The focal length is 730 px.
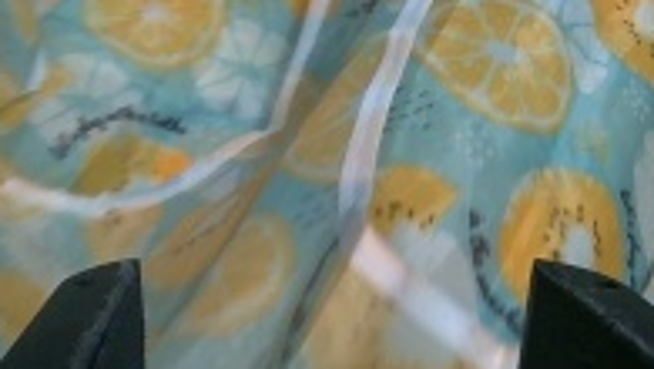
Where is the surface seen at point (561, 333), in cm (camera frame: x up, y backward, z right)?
(-1.9, -9.2, 2.9)

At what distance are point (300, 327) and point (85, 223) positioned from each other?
0.099 metres

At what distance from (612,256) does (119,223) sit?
142 millimetres

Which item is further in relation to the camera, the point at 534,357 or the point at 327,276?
the point at 327,276

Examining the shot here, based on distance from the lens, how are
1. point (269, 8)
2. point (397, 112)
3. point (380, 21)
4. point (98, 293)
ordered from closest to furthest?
point (98, 293)
point (397, 112)
point (380, 21)
point (269, 8)

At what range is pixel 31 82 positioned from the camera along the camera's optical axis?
0.802ft

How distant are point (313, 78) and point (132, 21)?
0.227ft

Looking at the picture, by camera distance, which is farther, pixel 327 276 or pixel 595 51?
pixel 595 51

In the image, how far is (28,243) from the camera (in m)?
0.213

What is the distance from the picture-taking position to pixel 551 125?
0.198 m

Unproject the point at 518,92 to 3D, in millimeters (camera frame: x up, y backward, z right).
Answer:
(23, -198, 49)

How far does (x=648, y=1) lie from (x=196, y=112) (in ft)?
0.492

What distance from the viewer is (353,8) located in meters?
0.270

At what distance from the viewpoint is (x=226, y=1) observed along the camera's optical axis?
0.281 meters

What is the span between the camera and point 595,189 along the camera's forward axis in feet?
0.643

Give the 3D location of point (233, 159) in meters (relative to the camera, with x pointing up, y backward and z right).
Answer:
(0.008, -0.249, -0.032)

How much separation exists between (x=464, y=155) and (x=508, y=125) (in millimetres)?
18

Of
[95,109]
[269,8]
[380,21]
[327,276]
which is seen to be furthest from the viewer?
[269,8]

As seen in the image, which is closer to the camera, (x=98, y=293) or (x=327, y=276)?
(x=98, y=293)

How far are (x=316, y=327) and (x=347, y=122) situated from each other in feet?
0.175

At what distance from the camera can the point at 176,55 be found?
266mm

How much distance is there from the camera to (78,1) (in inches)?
10.61

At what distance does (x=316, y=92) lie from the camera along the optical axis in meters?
0.263
